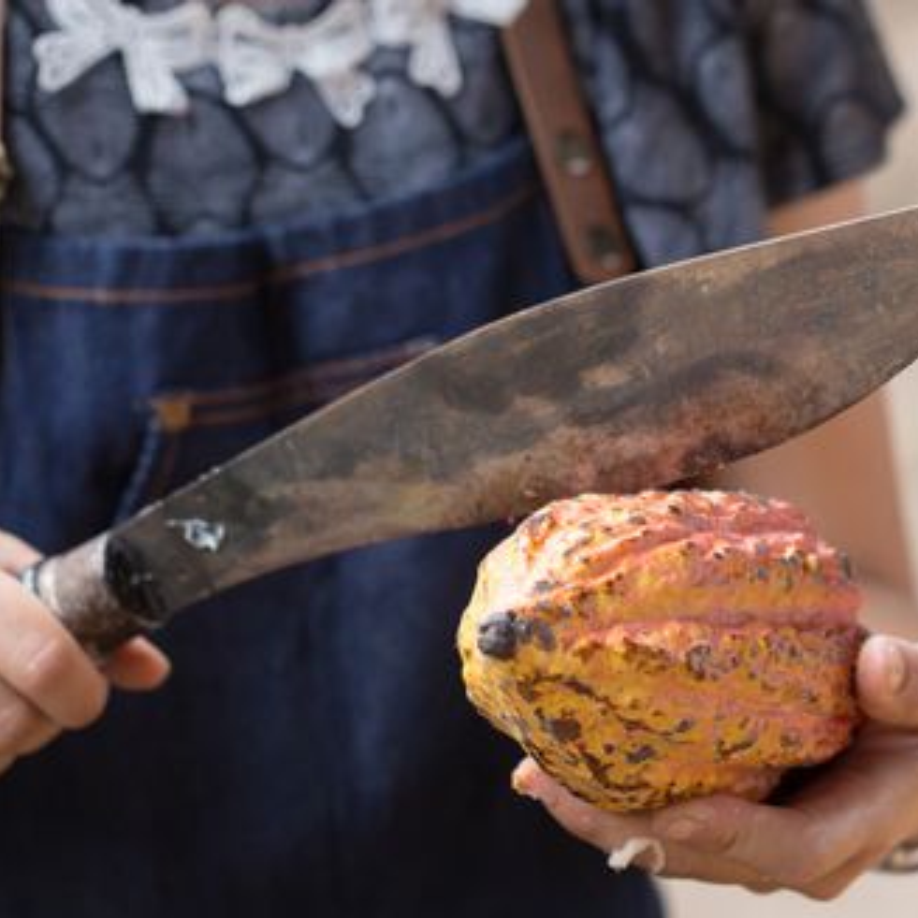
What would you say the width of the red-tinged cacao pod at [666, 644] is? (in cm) 8
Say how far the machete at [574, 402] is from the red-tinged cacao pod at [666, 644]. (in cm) 8
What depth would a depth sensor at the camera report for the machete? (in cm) 92
